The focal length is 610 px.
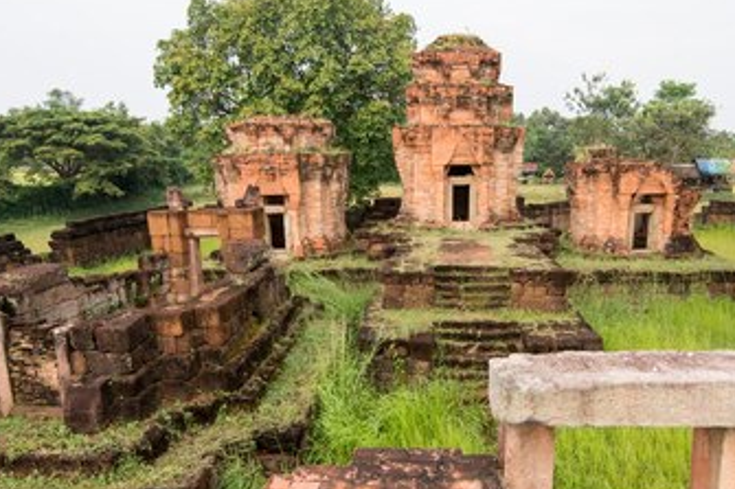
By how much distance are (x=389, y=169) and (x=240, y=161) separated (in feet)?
18.9

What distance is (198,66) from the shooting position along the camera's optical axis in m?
17.2

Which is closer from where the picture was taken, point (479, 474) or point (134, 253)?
point (479, 474)

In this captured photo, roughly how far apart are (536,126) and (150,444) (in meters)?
42.2

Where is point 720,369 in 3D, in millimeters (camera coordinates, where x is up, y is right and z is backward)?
(-538, 1523, -2487)

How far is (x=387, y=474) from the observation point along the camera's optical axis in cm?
308

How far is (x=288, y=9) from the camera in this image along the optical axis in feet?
55.1

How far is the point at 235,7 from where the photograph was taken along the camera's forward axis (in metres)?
17.0

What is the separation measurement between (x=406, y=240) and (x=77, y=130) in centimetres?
1990

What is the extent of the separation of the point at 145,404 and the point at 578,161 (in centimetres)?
1203

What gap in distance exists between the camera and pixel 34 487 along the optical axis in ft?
16.1

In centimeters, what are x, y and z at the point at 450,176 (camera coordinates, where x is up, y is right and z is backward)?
(163, 208, -1513)

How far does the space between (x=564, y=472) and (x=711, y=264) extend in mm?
9474

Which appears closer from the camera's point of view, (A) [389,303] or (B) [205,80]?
(A) [389,303]

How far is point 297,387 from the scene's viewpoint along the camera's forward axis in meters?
6.89

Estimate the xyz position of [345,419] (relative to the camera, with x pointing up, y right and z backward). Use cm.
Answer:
(-183, -22, -622)

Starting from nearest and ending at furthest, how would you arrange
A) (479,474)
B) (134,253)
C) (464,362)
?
(479,474), (464,362), (134,253)

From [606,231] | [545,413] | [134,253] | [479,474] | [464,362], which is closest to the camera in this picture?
[545,413]

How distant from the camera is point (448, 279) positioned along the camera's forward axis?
9.75 m

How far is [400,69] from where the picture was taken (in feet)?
56.4

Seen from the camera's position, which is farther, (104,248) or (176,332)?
(104,248)

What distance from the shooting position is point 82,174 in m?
27.5

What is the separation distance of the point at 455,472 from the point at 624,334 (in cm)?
694
